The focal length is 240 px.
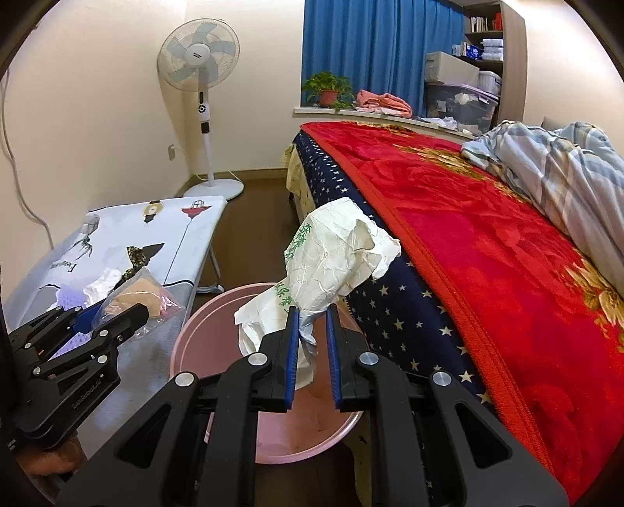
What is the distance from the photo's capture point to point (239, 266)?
0.93 metres

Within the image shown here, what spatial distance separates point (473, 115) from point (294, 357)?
2363 mm

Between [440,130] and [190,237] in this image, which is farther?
[440,130]

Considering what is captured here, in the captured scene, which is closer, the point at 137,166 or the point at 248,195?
the point at 137,166

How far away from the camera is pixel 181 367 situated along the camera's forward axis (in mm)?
245

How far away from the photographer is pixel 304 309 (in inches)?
4.88

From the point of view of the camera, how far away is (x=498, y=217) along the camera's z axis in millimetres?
279

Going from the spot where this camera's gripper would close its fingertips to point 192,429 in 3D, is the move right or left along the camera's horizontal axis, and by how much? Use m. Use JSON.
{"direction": "left", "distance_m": 0.036}

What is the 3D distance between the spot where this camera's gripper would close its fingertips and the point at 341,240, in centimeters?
4.9

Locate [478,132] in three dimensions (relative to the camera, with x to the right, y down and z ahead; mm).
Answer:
(1525, -1124, 1569)

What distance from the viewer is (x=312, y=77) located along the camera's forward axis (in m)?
1.42

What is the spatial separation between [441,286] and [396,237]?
0.08m

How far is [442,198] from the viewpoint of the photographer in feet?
0.98

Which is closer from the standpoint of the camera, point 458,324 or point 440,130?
point 458,324

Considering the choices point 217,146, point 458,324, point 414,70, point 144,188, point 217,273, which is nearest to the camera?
point 458,324

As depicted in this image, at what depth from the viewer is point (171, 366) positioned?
23.1cm

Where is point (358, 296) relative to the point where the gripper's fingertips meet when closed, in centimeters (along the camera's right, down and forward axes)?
(5.8, 1.4, 16.0)

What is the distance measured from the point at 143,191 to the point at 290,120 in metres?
1.01

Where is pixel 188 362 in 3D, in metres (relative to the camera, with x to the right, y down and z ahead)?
(-0.163, 0.141, 0.265)

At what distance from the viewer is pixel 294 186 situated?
33.04 inches

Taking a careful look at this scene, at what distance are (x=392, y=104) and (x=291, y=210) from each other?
3.594 feet

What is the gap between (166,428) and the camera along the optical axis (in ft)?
0.14

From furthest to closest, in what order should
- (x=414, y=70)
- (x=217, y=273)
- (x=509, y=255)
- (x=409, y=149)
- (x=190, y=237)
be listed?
(x=414, y=70) → (x=217, y=273) → (x=409, y=149) → (x=190, y=237) → (x=509, y=255)

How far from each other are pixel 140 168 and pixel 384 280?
3.661 ft

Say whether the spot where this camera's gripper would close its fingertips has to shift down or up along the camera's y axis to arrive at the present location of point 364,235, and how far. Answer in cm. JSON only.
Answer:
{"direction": "up", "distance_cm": 4.8}

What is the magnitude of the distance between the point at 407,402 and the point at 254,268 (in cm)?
90.8

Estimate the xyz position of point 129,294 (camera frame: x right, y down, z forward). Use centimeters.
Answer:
(-15.0, 3.1, 15.4)
